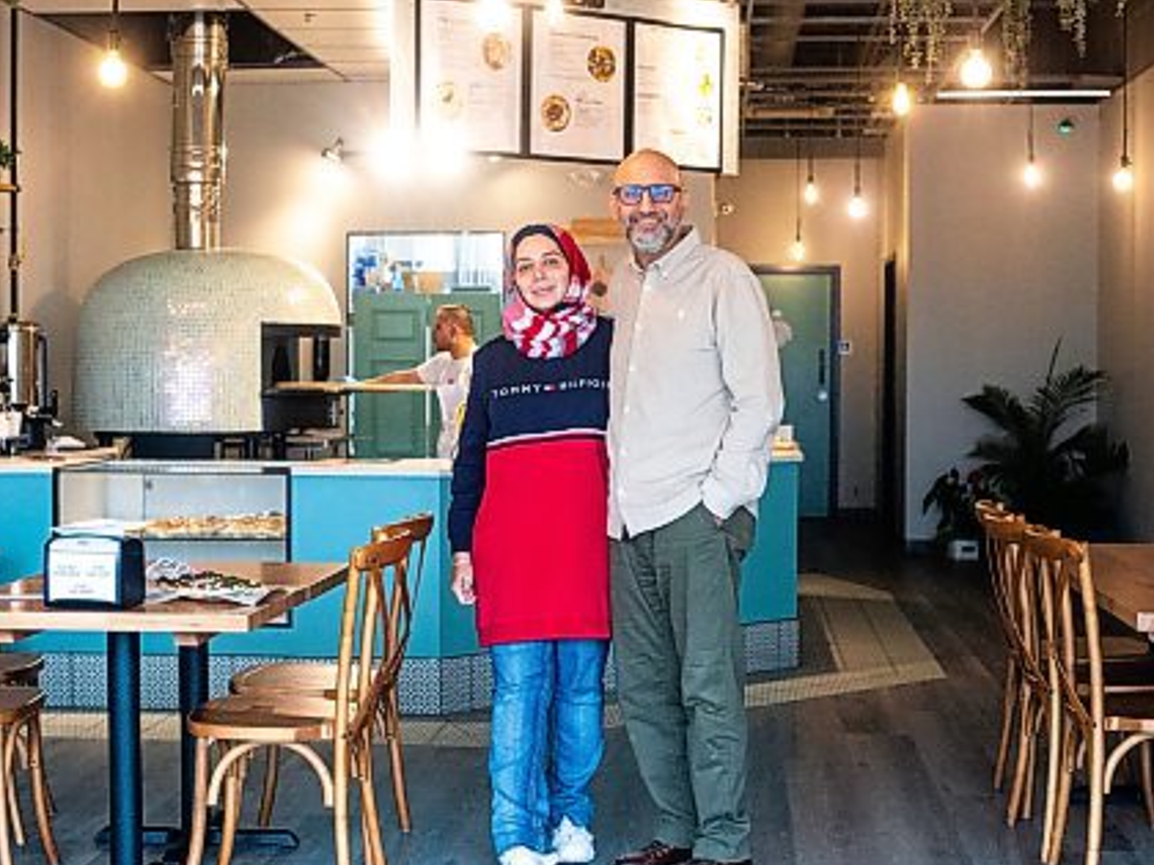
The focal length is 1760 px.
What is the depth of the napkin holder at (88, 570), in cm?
393.8
